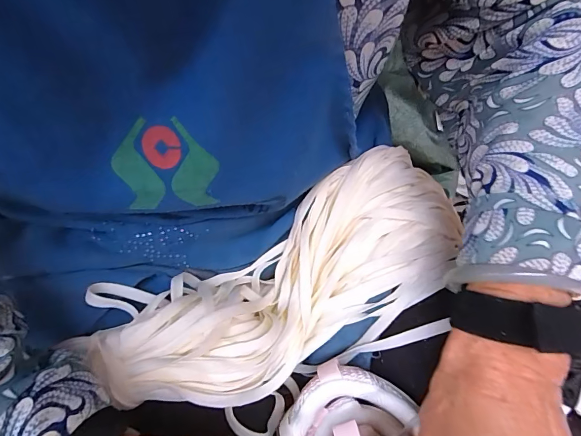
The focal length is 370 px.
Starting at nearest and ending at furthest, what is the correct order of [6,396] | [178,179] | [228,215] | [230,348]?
[6,396] < [178,179] < [230,348] < [228,215]

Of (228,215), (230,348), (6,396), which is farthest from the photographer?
(228,215)

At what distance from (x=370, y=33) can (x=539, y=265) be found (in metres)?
0.15

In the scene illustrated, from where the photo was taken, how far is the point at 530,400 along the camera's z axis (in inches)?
6.89

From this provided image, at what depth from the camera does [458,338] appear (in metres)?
0.20

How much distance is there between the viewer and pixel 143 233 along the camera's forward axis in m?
0.28

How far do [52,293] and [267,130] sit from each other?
208 millimetres

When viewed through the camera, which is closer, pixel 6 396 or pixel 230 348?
pixel 6 396

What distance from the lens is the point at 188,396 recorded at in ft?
0.78

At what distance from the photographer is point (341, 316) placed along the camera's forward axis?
0.947ft

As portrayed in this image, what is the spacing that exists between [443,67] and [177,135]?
19.2cm

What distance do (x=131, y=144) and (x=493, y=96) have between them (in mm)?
215

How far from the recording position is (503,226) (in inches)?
7.59

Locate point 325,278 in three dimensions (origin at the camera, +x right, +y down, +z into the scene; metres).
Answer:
(0.027, 0.047, 0.292)

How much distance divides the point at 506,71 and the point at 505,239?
98mm

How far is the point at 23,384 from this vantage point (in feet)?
0.54

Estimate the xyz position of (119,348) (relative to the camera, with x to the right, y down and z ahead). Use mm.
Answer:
(-106, 81, 231)

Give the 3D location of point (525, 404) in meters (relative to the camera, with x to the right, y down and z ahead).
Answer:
(0.109, 0.087, 0.173)

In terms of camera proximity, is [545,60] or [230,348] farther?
[230,348]

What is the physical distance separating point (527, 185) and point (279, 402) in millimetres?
237

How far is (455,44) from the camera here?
25.3 centimetres

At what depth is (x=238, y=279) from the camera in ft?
1.04

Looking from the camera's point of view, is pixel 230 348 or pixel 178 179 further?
pixel 230 348
